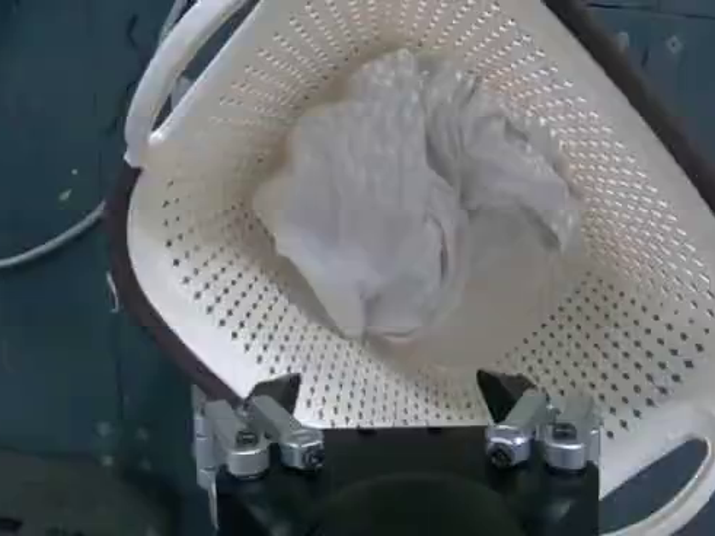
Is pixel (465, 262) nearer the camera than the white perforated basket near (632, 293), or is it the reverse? the white perforated basket near (632, 293)
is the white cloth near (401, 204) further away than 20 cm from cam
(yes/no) yes
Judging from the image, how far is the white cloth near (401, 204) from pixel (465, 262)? 11.1 cm
